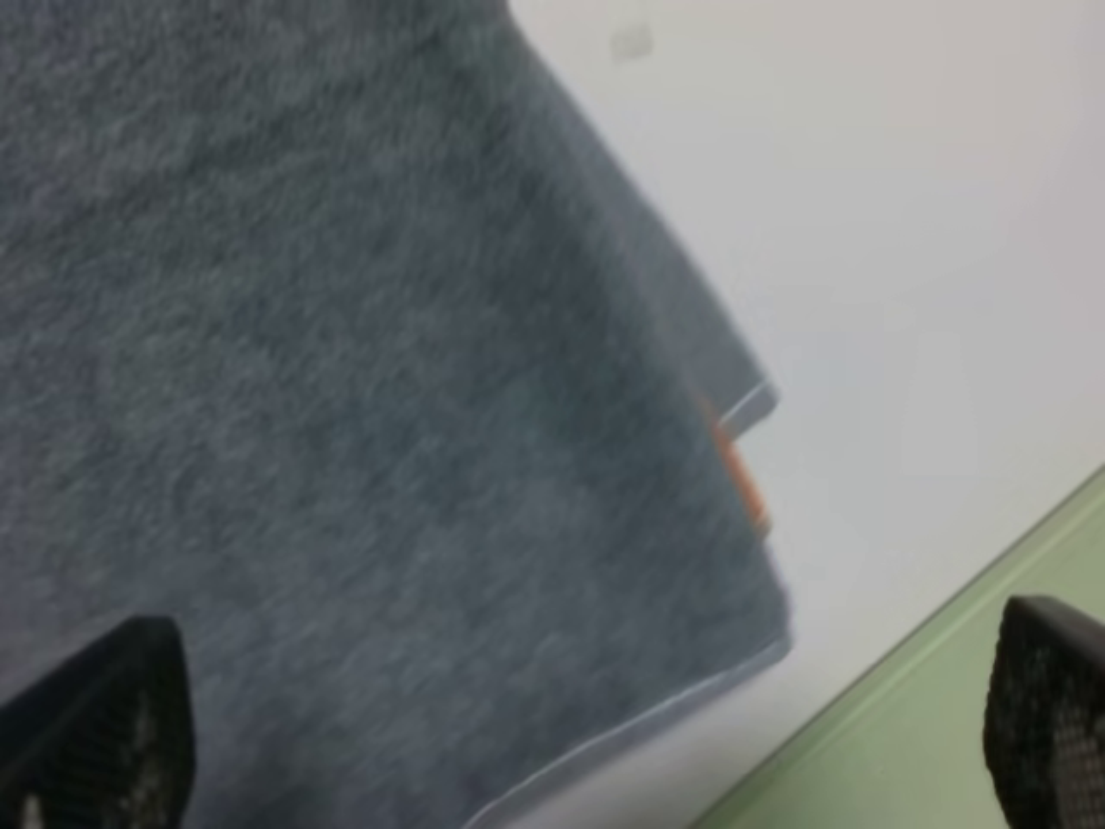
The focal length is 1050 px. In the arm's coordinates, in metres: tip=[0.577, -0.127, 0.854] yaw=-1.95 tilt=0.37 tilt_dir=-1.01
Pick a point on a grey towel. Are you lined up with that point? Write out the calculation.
Grey towel: at (347, 406)
Spot straight below the gripper: (446, 514)
Error right in the picture ≈ -0.019 m
Error up in the picture ≈ 0.023 m
Picture right, in the arm's axes = (cos(yaw), sin(yaw)) = (cos(-1.95), sin(-1.95)) = (-0.370, -0.929)
Picture up, in the arm's axes = (-sin(yaw), cos(yaw)) = (0.929, -0.370)
Move = error right · picture right + error up · picture up = -0.019 · (-0.370, -0.929) + 0.023 · (0.929, -0.370) = (0.028, 0.009) m
Goal = tip + move = (0.577, -0.127) + (0.028, 0.009) = (0.605, -0.118) m
Length of the move = √(0.028² + 0.009²) = 0.029 m
Lined up (within 0.02 m)? 0.029 ≥ 0.02, so no
